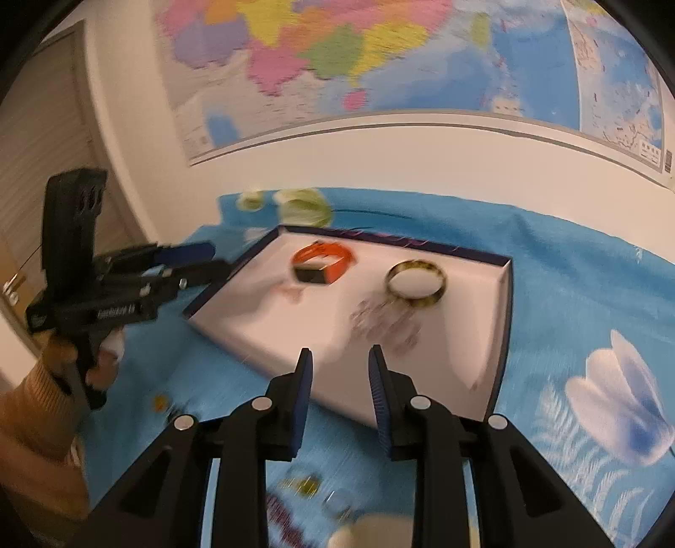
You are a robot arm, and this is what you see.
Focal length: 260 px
the orange watch how wide
Answer: approximately 0.067 m
Distance of the blue cloth from the lens?
Answer: approximately 0.177 m
Checking: how far is the orange watch from my camera right now?
Answer: approximately 0.271 m
